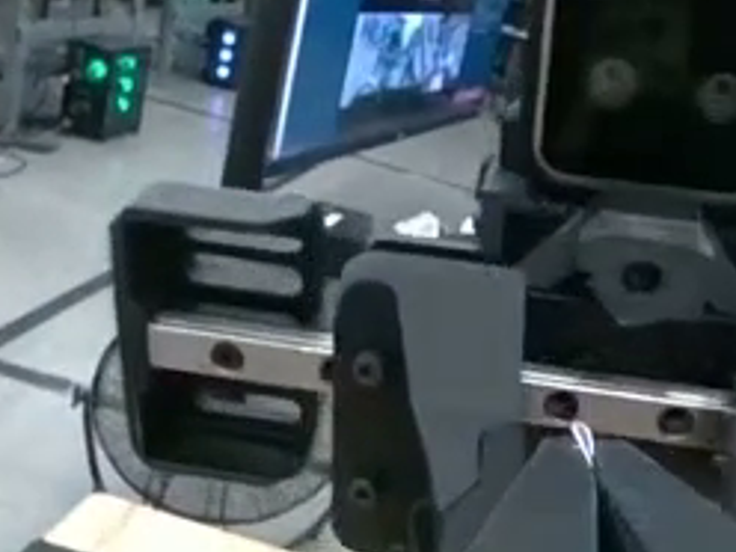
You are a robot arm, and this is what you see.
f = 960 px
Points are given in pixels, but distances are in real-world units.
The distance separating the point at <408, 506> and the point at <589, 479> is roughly 9cm.
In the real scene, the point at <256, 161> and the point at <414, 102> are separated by 35cm, point to point.
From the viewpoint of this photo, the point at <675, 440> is 17cm away.
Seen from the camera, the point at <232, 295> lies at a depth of 19cm.
